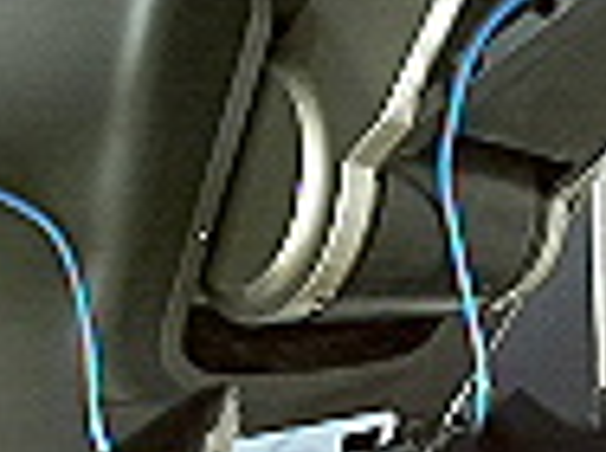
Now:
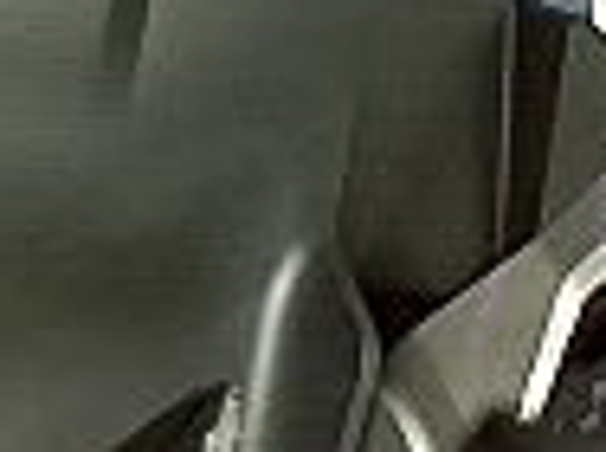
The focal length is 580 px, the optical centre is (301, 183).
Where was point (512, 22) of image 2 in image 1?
out of view
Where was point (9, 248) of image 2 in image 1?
out of view
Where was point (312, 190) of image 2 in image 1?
out of view
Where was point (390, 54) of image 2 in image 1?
out of view
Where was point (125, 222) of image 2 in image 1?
out of view
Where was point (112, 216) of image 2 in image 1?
out of view
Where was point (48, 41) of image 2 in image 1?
out of view
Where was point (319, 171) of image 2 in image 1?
out of view
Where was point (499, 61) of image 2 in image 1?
out of view
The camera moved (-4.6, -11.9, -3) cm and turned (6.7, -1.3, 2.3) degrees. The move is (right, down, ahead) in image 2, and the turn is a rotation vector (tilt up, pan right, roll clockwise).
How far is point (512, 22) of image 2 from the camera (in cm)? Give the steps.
Match in image 1: out of view, so can't triangulate
Estimated depth ≈ 46.8 cm
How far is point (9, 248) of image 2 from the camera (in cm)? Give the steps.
Match in image 1: out of view, so can't triangulate
Estimated depth ≈ 21.9 cm
